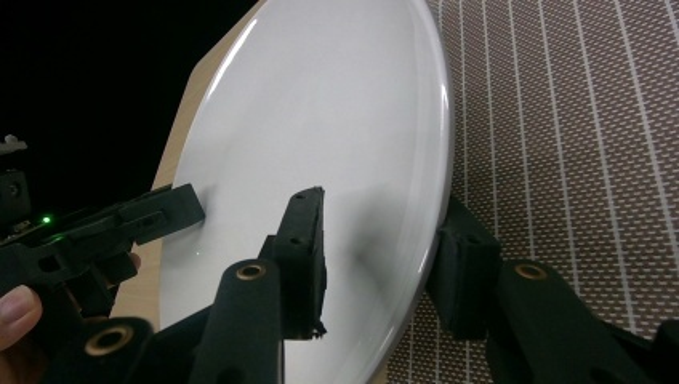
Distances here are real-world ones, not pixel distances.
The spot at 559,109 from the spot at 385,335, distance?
11.8 centimeters.
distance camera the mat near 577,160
12.7 centimeters.
